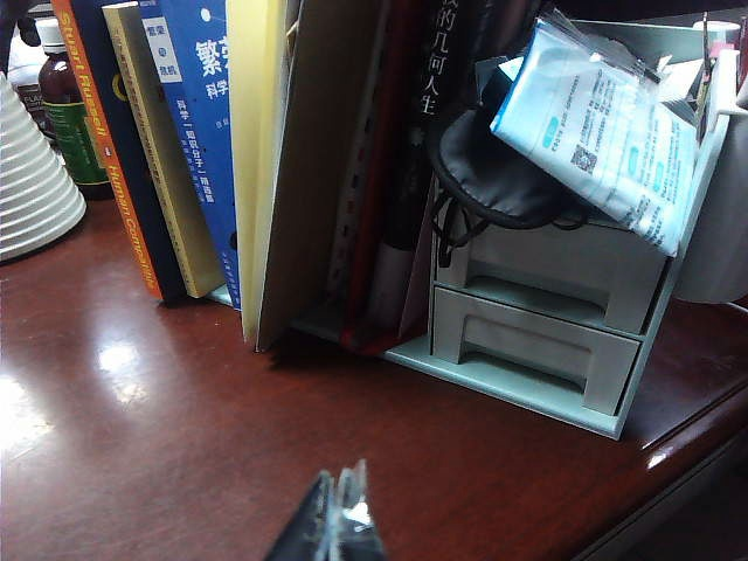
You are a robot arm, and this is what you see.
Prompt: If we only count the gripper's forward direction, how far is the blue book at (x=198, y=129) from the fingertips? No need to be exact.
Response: 27cm

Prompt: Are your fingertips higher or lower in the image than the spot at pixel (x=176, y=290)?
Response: lower

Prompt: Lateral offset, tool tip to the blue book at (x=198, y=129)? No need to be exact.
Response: left by 11cm

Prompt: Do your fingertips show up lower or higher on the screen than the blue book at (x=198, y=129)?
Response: lower

